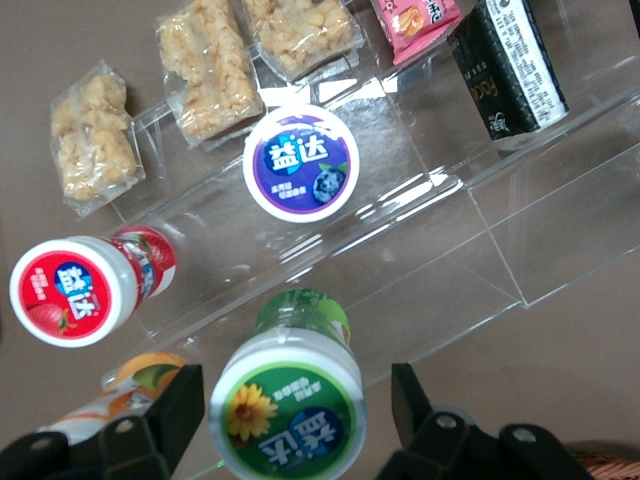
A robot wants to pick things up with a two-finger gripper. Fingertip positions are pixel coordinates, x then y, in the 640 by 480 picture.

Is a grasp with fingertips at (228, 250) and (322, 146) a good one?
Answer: No

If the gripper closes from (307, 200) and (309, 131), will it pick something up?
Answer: No

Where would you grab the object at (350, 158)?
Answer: [[262, 223], [347, 107]]

